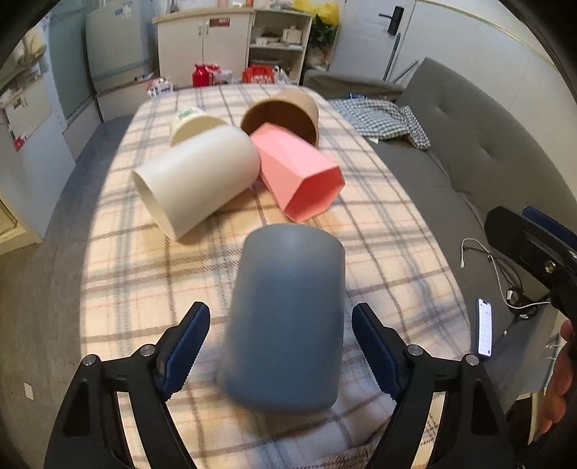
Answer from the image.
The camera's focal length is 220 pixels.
depth to the grey cup at [284, 318]: 0.094 meters
depth to the plaid blanket at [390, 260]: 0.206 meters
depth to the brown cup at [284, 112]: 0.208 meters
depth to the point at [454, 306]: 0.186 meters
